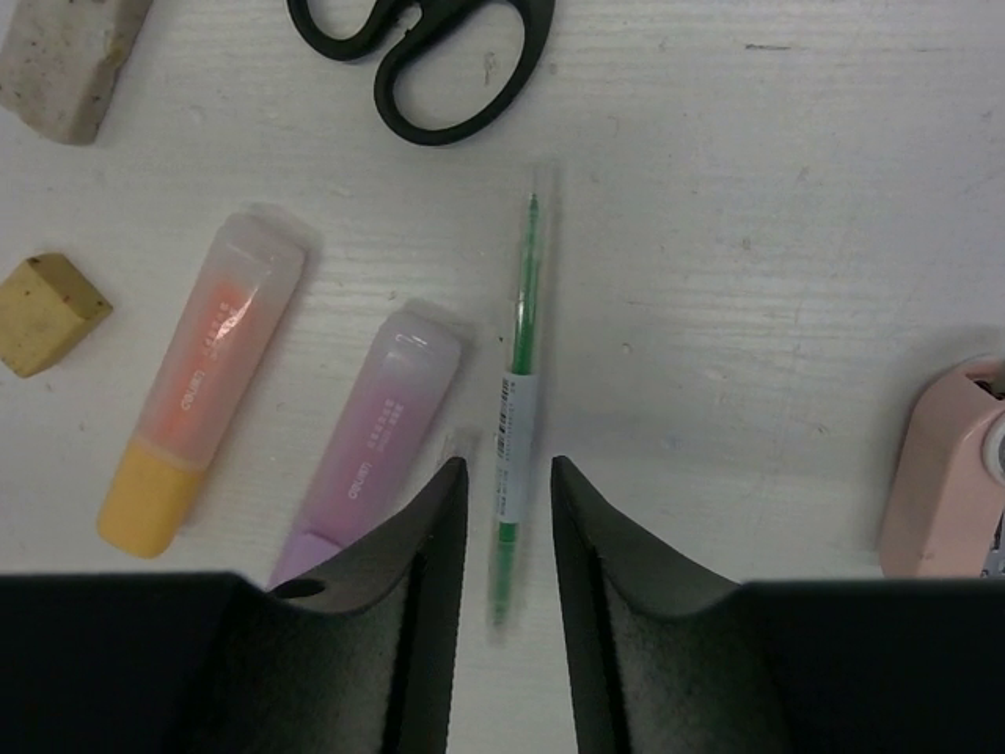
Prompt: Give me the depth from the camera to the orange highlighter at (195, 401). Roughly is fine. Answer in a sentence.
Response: From where the picture was taken, the orange highlighter at (195, 401) is about 17 centimeters away.

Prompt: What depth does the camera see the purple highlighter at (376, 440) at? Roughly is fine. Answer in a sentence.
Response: From where the picture was taken, the purple highlighter at (376, 440) is about 18 centimeters away.

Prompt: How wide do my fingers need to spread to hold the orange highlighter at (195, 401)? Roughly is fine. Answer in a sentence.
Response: The estimated width of the orange highlighter at (195, 401) is 2 centimeters.

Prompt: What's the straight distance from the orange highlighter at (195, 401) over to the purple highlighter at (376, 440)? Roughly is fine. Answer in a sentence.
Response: The straight-line distance between the orange highlighter at (195, 401) and the purple highlighter at (376, 440) is 5 centimeters.

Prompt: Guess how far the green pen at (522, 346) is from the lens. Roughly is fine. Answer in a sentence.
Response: The camera sees the green pen at (522, 346) at a depth of 17 centimeters.

